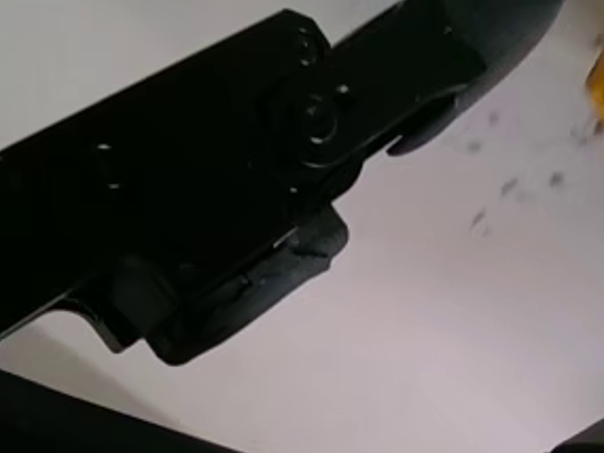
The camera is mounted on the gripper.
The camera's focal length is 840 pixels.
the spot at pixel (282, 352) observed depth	19 in
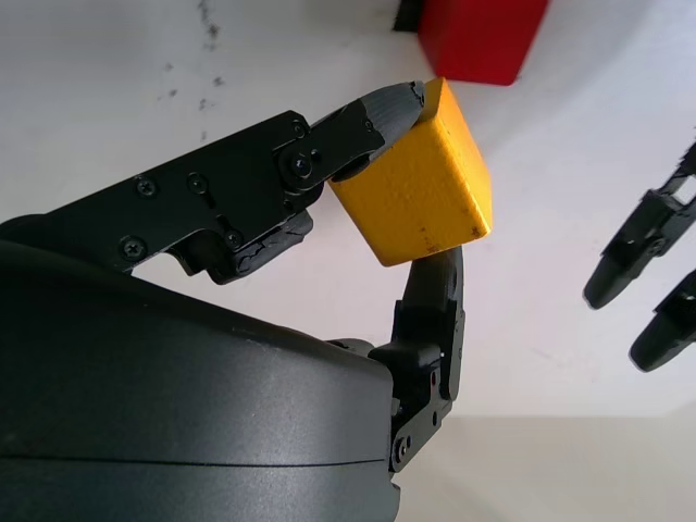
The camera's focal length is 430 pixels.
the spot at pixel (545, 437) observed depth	32 in
